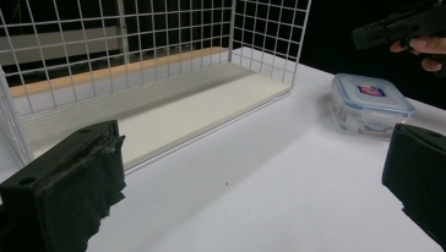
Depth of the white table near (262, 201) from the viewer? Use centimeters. approximately 25.6 centimeters
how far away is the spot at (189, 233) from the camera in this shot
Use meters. approximately 0.221 meters
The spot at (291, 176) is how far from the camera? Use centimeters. approximately 28.8 centimeters
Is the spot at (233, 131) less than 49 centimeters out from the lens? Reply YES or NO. YES
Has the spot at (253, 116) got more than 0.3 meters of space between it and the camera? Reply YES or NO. YES
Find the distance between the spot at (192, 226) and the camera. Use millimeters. approximately 227 millimeters
